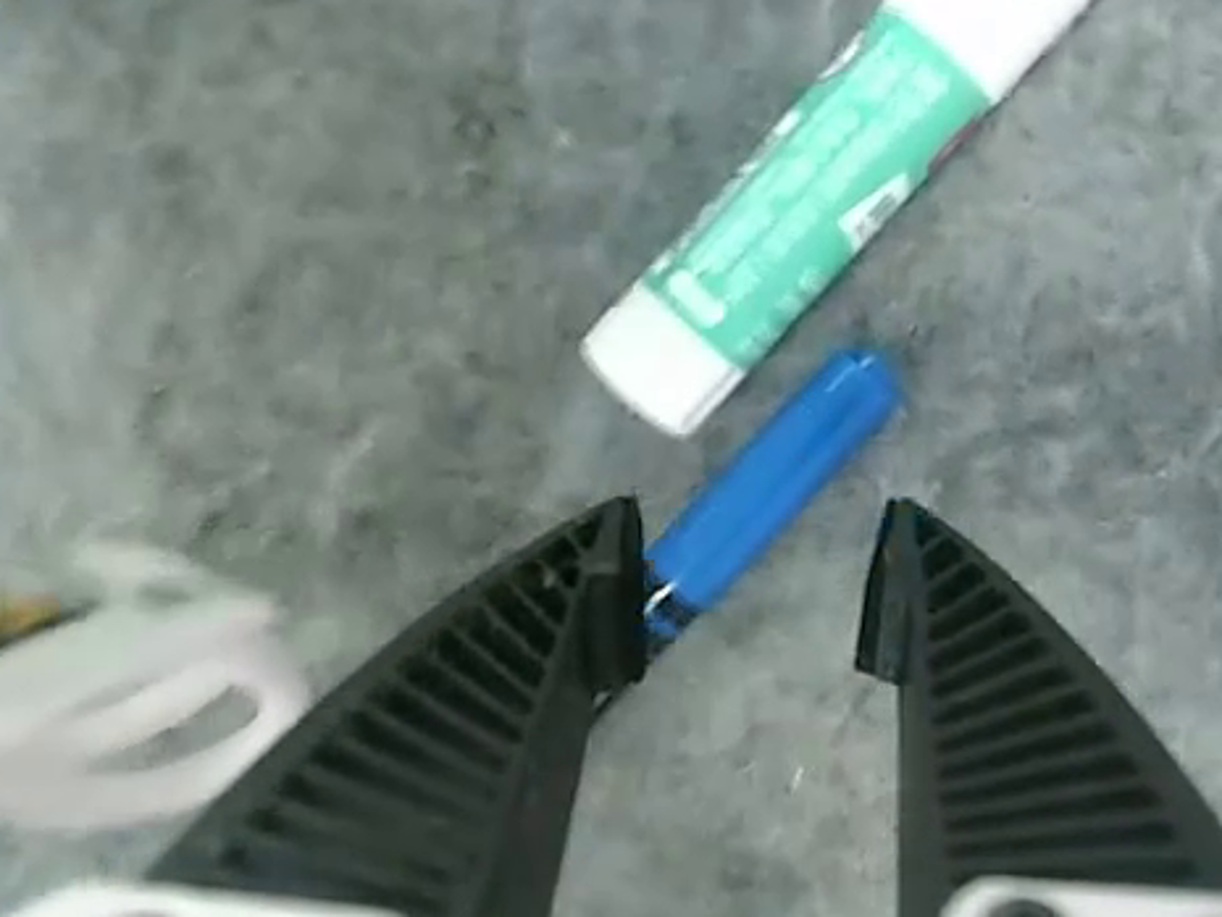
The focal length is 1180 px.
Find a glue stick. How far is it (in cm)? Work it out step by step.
Location: (850, 166)
Edge pixels: (791, 108), (899, 208)
Span in the image = sqrt((899 - 791)^2 + (208 - 108)^2) = 147 px
Physical span ≈ 1.9 cm
Distance = focal length * physical span / span in the image = 1180 * 1.9 / 147 = 15.3 cm
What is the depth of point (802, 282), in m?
0.15
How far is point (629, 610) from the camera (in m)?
0.13
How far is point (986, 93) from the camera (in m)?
0.15
